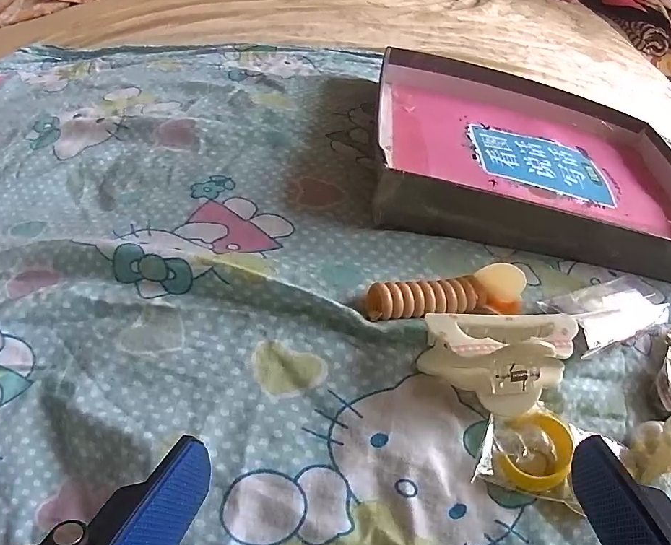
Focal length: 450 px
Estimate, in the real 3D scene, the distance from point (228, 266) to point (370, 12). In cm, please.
About 55 centimetres.
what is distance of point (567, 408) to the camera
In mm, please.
About 187 millimetres.
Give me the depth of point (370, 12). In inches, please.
About 23 inches.
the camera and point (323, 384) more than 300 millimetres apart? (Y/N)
N.
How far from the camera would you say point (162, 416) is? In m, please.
About 0.17 metres.
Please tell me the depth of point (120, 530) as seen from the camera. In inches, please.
About 3 inches.
